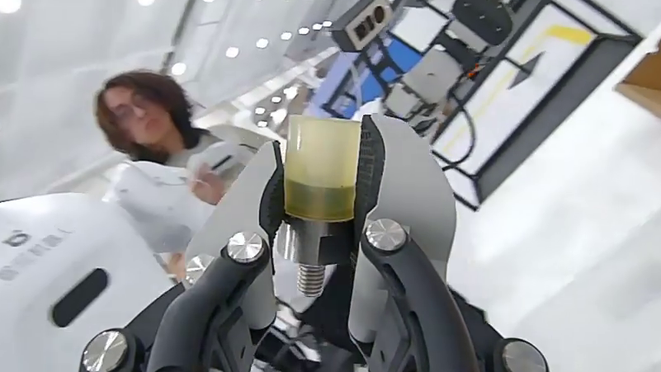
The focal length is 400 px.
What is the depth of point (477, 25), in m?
0.357
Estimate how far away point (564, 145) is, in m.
0.633
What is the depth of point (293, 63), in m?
6.198
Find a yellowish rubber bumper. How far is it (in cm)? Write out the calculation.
Position in the image: (319, 175)
Endpoints: (314, 221), (323, 118)
Apparent size = sqrt((323 - 314)^2 + (221 - 118)^2) = 103 px
Real size: about 3.0 cm
Distance = focal length * real size / apparent size = 400 * 3.0 / 103 = 11.7 cm
